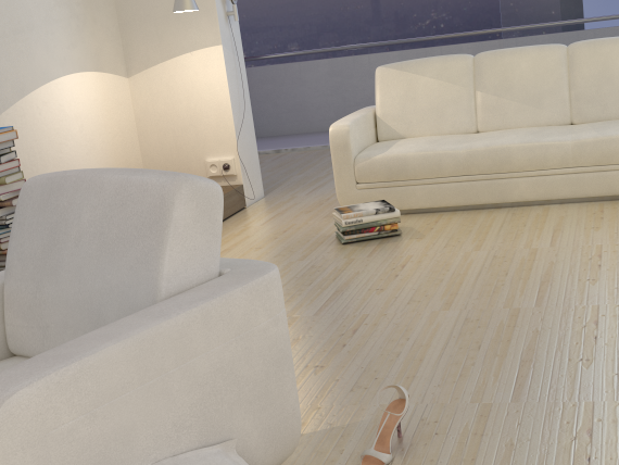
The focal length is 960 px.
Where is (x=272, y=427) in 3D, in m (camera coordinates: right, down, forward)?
(-0.09, 0.48, 2.40)

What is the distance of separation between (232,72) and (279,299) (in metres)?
4.24

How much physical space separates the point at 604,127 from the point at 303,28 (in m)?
8.36

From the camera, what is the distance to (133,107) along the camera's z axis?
661 cm

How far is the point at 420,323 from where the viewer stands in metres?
3.66

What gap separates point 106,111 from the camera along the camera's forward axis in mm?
6290

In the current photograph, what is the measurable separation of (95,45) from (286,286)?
2.58m

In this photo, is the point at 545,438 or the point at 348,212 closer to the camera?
the point at 545,438

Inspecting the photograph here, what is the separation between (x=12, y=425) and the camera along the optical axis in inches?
71.2

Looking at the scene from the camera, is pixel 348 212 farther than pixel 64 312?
Yes

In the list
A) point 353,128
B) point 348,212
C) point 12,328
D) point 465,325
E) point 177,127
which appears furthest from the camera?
point 177,127

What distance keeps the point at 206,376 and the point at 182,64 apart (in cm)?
450

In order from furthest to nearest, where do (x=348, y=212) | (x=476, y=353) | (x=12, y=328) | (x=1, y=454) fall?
(x=348, y=212), (x=476, y=353), (x=12, y=328), (x=1, y=454)

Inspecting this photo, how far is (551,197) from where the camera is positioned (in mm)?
5342

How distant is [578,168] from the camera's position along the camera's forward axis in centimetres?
526

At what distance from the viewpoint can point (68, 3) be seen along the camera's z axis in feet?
19.5

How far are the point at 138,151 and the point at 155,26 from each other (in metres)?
0.85

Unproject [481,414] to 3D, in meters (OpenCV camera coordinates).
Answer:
(0.50, 0.53, 2.77)

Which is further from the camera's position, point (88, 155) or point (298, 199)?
point (298, 199)

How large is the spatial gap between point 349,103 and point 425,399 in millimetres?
7272

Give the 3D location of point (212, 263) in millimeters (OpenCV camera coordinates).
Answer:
(-240, 77, 2413)

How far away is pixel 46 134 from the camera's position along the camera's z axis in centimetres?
563

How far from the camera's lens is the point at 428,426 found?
274cm
